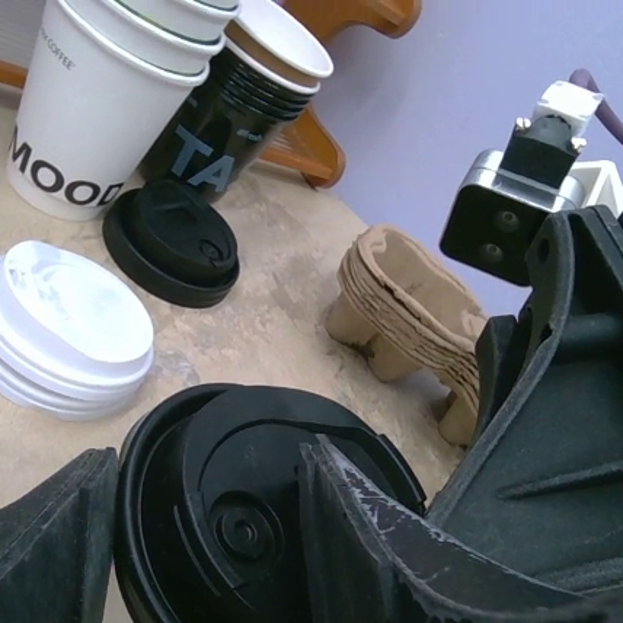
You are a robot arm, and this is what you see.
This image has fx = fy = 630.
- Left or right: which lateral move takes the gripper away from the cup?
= right
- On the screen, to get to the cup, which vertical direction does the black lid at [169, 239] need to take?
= up
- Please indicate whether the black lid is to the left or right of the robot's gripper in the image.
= left
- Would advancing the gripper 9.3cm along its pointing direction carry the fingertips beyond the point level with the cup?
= no
